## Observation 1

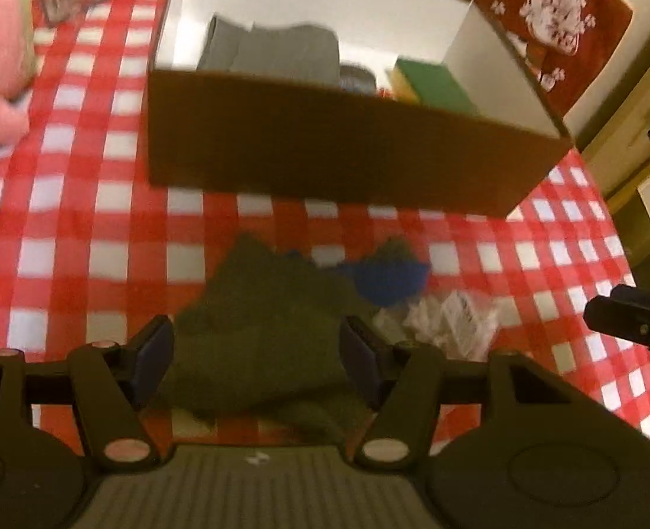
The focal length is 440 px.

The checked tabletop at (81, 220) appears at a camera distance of 287 millimetres.
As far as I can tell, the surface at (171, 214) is 315 millimetres from the camera.
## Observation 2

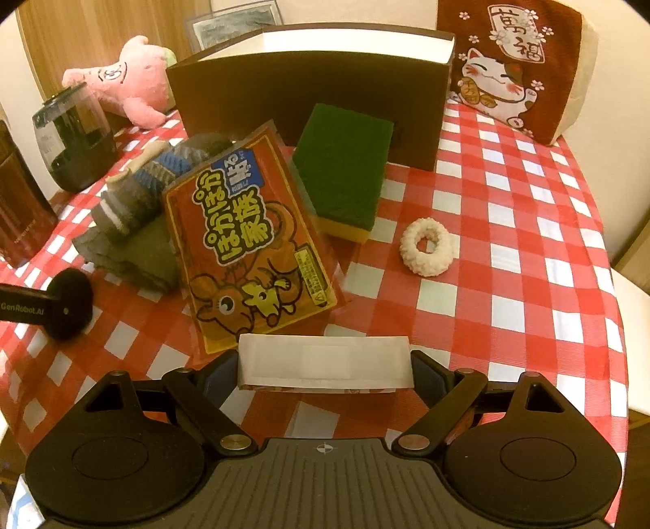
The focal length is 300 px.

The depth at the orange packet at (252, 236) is 198 millimetres.
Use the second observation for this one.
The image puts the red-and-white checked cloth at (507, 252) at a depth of 222 millimetres.
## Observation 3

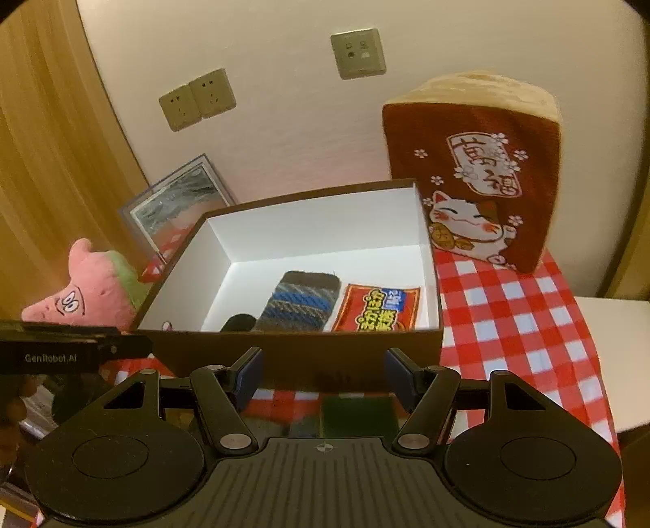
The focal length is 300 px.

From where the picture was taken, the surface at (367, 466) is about 50 millimetres away.
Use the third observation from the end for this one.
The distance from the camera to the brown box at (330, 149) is 305 millimetres.
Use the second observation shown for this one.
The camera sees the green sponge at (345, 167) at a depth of 213 millimetres.
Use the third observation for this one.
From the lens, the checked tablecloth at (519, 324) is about 314 millimetres away.
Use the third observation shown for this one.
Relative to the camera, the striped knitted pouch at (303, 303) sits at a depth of 405 millimetres.
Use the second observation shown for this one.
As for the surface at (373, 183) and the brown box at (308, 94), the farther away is the brown box at (308, 94).
